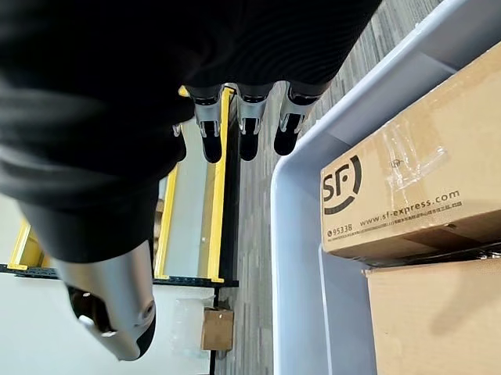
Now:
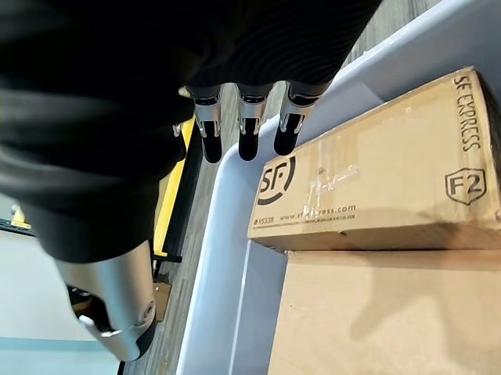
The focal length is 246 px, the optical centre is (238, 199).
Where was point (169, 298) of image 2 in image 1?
[234, 324]
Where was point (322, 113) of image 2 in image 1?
[382, 101]
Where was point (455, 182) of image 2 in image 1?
out of view
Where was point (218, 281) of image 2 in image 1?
[299, 303]
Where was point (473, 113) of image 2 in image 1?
out of view
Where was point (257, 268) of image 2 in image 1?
[337, 282]
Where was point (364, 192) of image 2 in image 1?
[465, 174]
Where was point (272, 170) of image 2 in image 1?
[332, 176]
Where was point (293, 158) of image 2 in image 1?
[354, 157]
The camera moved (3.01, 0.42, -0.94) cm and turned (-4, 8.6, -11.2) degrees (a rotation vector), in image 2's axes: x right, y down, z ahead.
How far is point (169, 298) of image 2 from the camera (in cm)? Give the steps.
Match in image 1: (234, 324)
Lens distortion: small
With the camera's turn undone = (234, 324) rotated by (4, -8.6, 11.2) degrees = (175, 299)
Disparity in x = 175 - 169 = 6 px, too small to triangulate
Estimated depth ≈ 111.2 cm
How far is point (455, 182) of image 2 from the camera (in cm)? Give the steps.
Match in image 1: out of view, so can't triangulate
Estimated depth ≈ 15.8 cm
